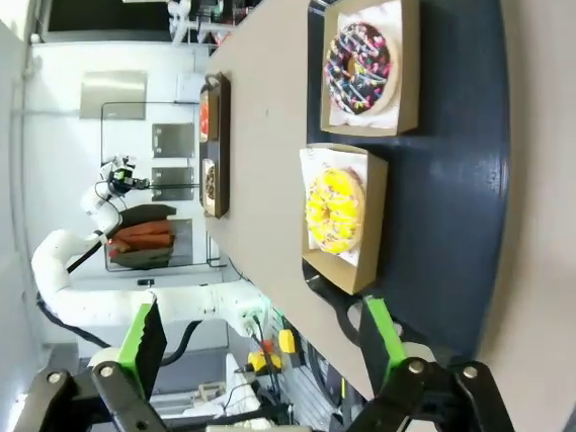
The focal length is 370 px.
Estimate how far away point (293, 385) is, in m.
0.930
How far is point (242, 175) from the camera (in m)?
0.819
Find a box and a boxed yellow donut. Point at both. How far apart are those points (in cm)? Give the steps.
Box: at (349, 278), depth ≈ 37.4 cm
Boxed yellow donut: at (345, 178), depth ≈ 36.9 cm
Difference in the image plane ≈ 10.5 cm
Depth difference = 37.4 - 36.9 = 0.5 cm
Distance = sqrt(difference in the image plane^2 + depth difference^2) = sqrt(10.5^2 + 0.5^2) = 10.5 cm
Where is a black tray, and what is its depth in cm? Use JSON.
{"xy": [448, 165], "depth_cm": 27.0}
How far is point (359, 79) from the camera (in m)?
0.319
